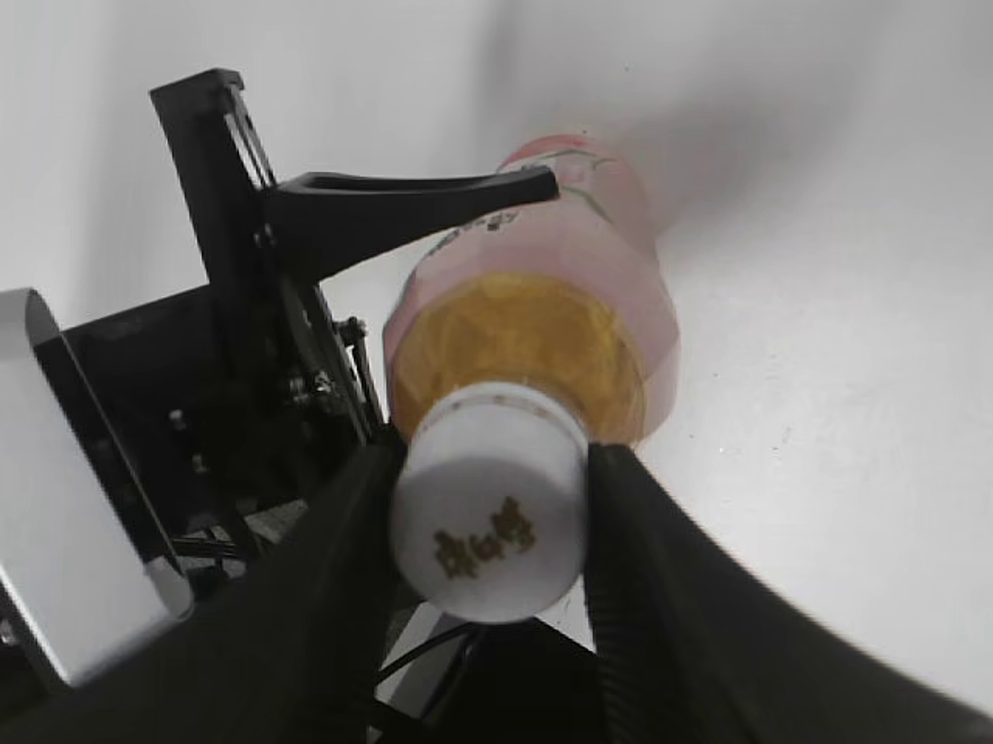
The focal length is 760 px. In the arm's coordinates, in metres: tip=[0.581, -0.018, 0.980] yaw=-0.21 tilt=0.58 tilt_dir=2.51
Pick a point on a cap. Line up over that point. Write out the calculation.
Cap: pixel (491, 501)
Spot straight below the gripper: (493, 503)
Offset right in the picture: about 0.005 m
Offset up in the picture: about 0.005 m
Picture right, in the arm's axes = (cos(yaw), sin(yaw)) = (cos(-0.21), sin(-0.21)) = (0.978, -0.208)
Picture up, in the arm's axes = (-sin(yaw), cos(yaw)) = (0.208, 0.978)
Move = offset right * picture right + offset up * picture up = 0.005 * (0.978, -0.208) + 0.005 * (0.208, 0.978) = (0.006, 0.004) m
Goal = tip + move = (0.581, -0.018) + (0.006, 0.004) = (0.587, -0.014) m
Distance to move = sqrt(0.006^2 + 0.004^2) = 0.007 m
Lined up to begin with (within 0.02 m)? 0.007 < 0.02, so yes
